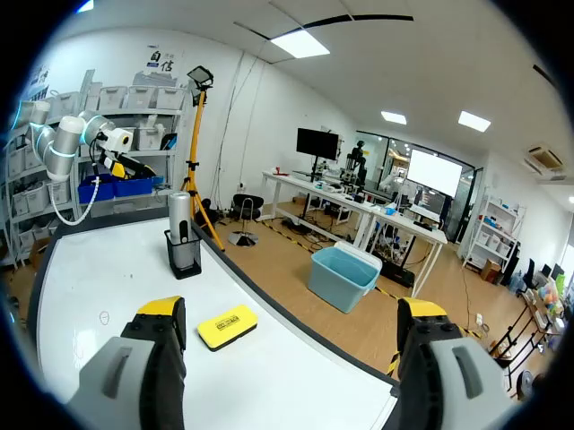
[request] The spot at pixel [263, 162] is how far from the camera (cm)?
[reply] 314.5 centimetres.
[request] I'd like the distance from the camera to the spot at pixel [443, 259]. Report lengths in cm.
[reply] 270.1 centimetres.
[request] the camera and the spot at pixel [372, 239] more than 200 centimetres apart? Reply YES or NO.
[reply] YES.
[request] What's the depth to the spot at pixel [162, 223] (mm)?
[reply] 590 millimetres.
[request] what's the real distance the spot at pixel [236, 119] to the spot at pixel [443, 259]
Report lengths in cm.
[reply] 436.5 centimetres.
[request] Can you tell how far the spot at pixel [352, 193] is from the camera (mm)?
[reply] 2349 millimetres.
